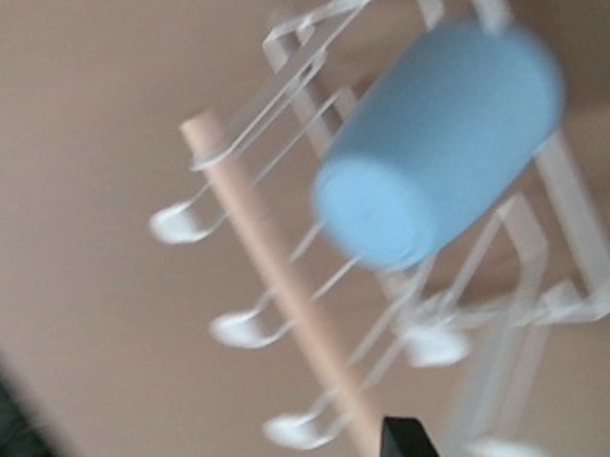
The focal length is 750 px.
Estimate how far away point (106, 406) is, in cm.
84.5
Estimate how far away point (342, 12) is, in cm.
42.5
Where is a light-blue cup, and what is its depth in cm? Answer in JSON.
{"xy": [442, 143], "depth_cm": 28.1}
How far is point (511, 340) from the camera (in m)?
0.461
